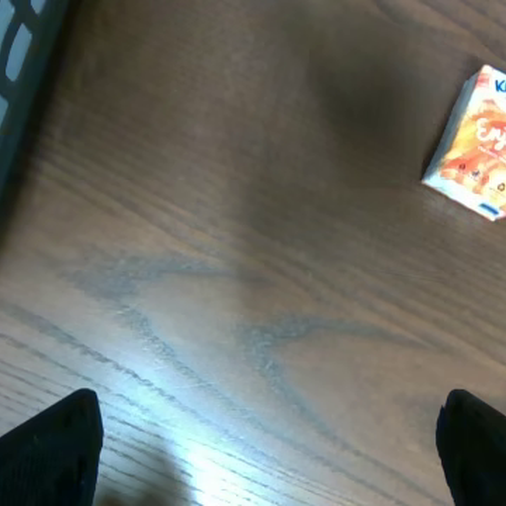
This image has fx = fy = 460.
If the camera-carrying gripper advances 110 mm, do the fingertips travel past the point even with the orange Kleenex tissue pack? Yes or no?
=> No.
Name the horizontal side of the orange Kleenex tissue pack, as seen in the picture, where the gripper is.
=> left
